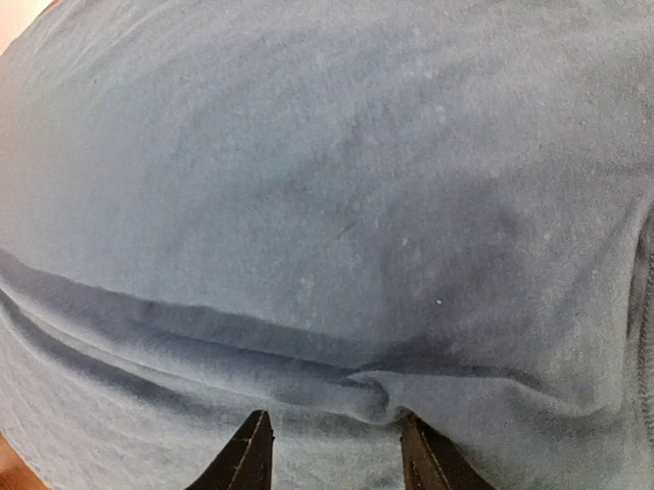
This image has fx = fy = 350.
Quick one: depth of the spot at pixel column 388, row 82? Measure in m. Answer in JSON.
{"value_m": 0.107}

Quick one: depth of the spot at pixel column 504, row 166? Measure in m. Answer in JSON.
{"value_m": 0.094}

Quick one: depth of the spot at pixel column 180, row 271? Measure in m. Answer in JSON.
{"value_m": 0.130}

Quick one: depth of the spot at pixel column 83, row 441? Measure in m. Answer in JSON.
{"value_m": 0.157}

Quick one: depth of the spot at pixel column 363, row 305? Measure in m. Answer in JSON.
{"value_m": 0.106}

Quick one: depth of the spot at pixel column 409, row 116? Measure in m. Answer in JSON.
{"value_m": 0.104}

